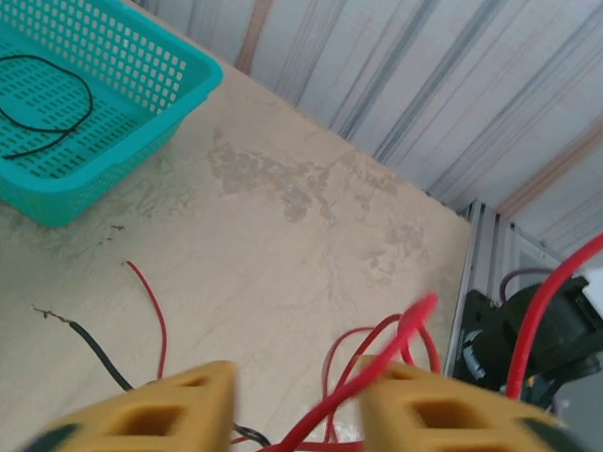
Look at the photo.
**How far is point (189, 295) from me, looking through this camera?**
0.383 meters

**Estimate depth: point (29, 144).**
0.409 meters

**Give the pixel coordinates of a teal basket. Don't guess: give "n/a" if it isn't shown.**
(118, 117)

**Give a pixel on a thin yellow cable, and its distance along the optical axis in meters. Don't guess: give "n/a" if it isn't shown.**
n/a

